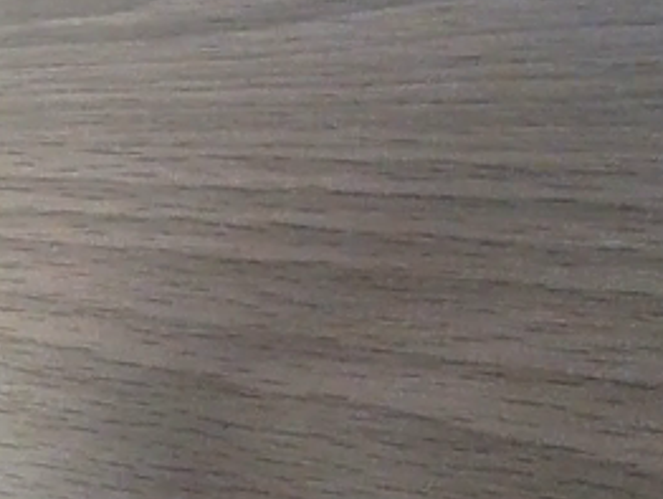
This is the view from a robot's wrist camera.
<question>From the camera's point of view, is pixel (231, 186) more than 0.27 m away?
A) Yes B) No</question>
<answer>B</answer>
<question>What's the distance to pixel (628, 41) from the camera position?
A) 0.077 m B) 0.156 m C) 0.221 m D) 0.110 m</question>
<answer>D</answer>
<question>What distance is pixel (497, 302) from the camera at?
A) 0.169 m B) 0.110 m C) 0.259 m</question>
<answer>B</answer>
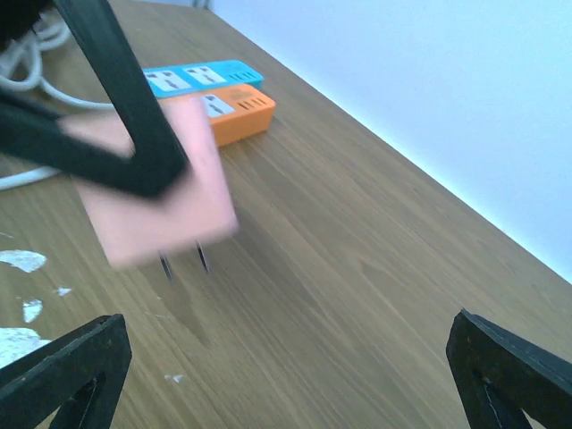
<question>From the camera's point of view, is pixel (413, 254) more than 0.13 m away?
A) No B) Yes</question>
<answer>B</answer>
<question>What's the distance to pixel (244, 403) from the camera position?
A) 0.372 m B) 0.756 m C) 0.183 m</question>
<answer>C</answer>
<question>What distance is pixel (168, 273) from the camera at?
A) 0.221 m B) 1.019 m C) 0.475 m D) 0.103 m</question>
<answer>A</answer>
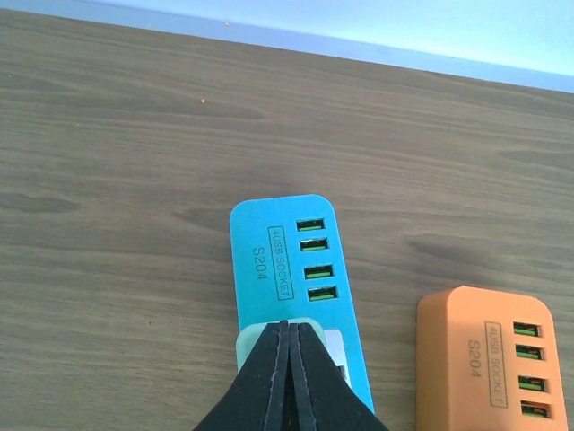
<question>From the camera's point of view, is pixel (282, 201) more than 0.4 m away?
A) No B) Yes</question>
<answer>A</answer>
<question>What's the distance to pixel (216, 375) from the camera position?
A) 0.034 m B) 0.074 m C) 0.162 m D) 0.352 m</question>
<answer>C</answer>
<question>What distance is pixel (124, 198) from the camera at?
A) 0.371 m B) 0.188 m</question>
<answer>B</answer>
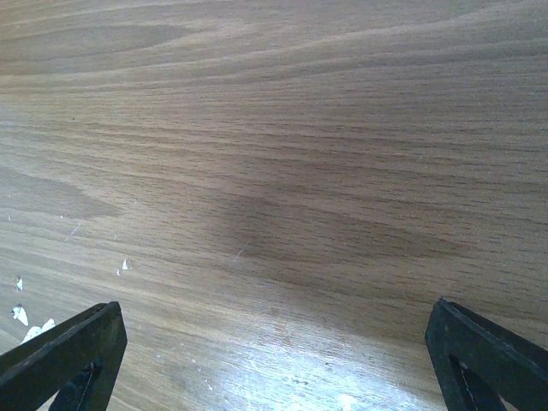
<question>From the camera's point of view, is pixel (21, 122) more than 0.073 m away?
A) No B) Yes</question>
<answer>B</answer>
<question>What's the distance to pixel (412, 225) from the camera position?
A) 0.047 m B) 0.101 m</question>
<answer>B</answer>
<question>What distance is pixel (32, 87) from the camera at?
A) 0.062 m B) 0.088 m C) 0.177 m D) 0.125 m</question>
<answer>C</answer>
